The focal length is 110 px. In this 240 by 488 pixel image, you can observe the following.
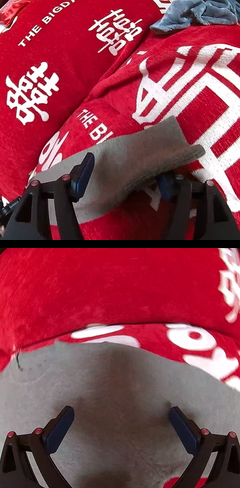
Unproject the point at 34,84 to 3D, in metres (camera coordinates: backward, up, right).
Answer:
(-0.259, 0.109, -0.256)

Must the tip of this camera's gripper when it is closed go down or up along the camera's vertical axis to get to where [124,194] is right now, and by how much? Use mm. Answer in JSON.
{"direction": "down", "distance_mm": 28}

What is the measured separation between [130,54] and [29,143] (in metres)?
0.445

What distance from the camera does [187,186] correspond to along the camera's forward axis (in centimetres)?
5.9

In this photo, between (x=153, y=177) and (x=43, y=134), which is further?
(x=43, y=134)

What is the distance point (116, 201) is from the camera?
3.71 inches

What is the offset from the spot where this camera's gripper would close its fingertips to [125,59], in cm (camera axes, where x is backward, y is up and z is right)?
(-17.2, 21.8, 0.9)

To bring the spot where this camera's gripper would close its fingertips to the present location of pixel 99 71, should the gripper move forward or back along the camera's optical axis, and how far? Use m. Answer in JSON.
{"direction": "forward", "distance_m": 0.193}

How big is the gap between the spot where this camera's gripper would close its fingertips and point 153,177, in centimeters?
4.6

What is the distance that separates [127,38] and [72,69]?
190 mm

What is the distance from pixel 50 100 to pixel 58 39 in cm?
19.0

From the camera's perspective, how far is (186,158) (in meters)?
0.079

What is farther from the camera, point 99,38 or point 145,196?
point 99,38

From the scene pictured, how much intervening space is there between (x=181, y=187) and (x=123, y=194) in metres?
0.057

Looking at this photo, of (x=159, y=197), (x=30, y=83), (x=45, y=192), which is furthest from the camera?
(x=30, y=83)

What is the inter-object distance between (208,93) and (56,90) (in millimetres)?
358

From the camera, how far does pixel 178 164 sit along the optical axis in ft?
0.262

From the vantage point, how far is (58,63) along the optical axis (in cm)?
27.0

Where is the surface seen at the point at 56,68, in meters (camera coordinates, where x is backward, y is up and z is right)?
(-0.274, 0.154, -0.188)

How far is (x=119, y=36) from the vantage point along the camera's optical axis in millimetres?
286

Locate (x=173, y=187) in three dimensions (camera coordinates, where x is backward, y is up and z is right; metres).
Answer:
(-0.066, -0.049, 0.039)

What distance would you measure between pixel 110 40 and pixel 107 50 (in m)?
0.037

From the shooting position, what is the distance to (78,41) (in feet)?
0.858

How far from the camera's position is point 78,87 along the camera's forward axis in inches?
12.68

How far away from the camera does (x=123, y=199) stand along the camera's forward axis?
0.307 ft

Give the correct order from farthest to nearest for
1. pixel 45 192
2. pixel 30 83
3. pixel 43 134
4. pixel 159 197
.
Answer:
pixel 43 134 → pixel 30 83 → pixel 159 197 → pixel 45 192

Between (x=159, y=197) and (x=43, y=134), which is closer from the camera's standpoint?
(x=159, y=197)
